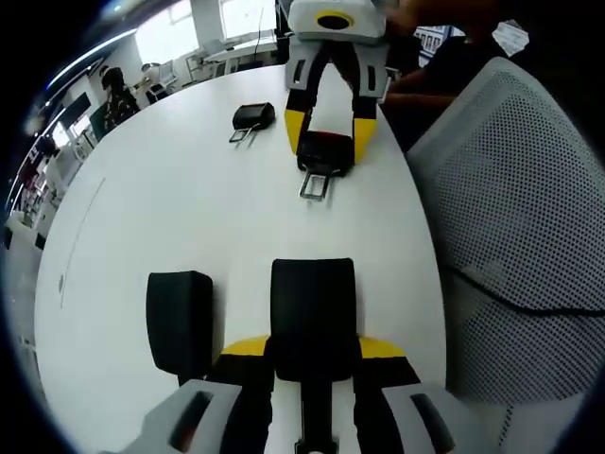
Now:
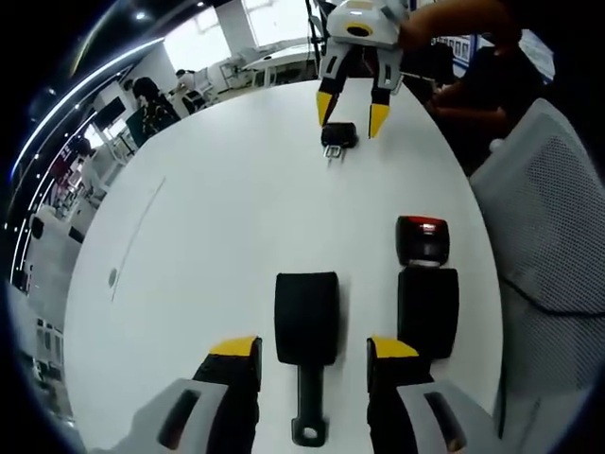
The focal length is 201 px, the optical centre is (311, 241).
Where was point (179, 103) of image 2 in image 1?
[142, 97]
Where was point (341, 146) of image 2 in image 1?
[253, 128]
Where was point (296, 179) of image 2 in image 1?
[199, 167]
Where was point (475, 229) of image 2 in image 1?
[405, 210]
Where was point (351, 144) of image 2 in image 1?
[264, 125]
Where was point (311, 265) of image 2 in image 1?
[192, 258]
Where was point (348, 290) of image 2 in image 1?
[224, 287]
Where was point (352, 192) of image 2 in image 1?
[248, 175]
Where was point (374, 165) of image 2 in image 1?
[283, 144]
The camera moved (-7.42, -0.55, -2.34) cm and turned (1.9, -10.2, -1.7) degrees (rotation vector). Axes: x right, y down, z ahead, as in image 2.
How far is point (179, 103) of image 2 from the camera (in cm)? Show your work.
In image 1: (142, 97)
Lens distortion: too large to triangulate
Depth ≈ 206.2 cm
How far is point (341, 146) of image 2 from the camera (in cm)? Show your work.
In image 1: (253, 128)
Lens distortion: too large to triangulate
Depth ≈ 26.4 cm
